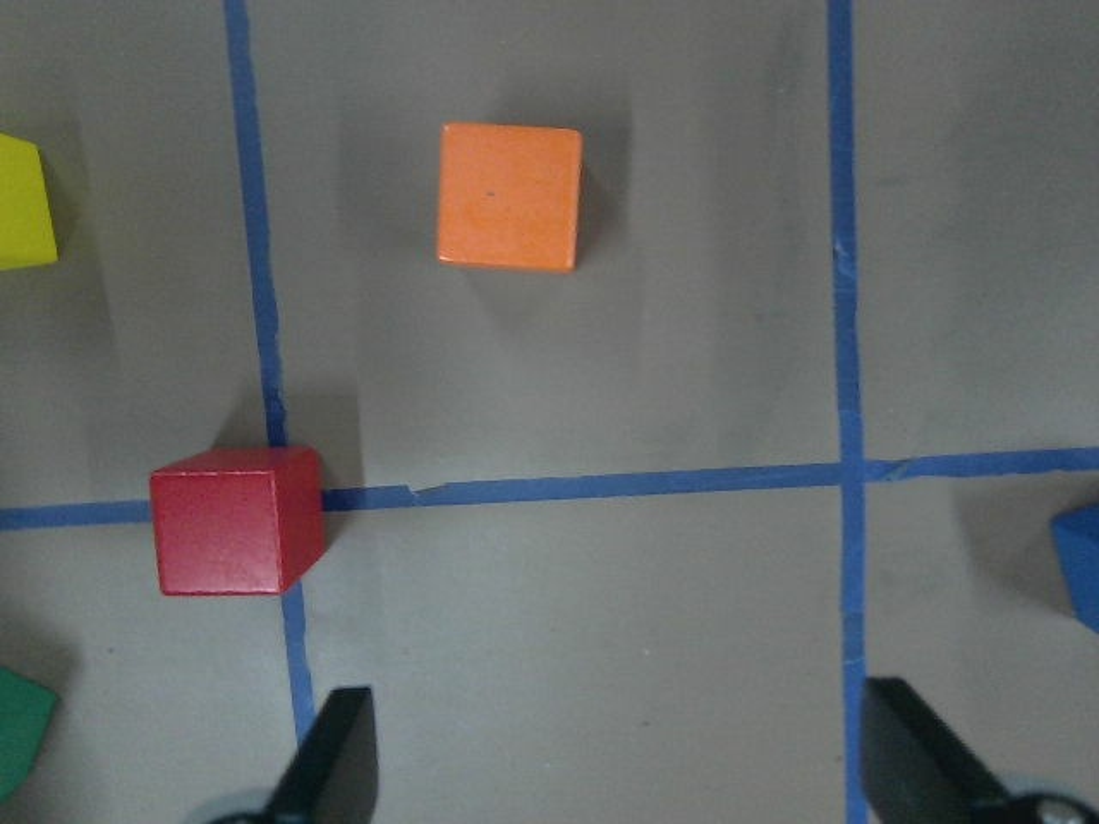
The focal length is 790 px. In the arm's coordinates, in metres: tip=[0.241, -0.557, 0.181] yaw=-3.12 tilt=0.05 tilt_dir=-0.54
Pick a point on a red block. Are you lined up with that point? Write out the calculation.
Red block: pixel (237, 519)
Going straight down, the gripper lands at: (599, 517)
Gap right in the picture ≈ -0.137 m
Gap up in the picture ≈ 0.010 m
Picture right, in the arm's axes = (cos(yaw), sin(yaw)) = (cos(-3.12), sin(-3.12)) = (-1.000, -0.022)
Picture up, in the arm's axes = (-sin(yaw), cos(yaw)) = (0.022, -1.000)
Move = gap right × picture right + gap up × picture up = -0.137 × (-1.000, -0.022) + 0.010 × (0.022, -1.000) = (0.137, -0.007) m
Target = tip + move = (0.241, -0.557) + (0.137, -0.007) = (0.378, -0.564) m
Distance to move = √(0.137² + (-0.007)²) = 0.137 m
Lined up (within 0.02 m)? 0.137 ≥ 0.02, so no
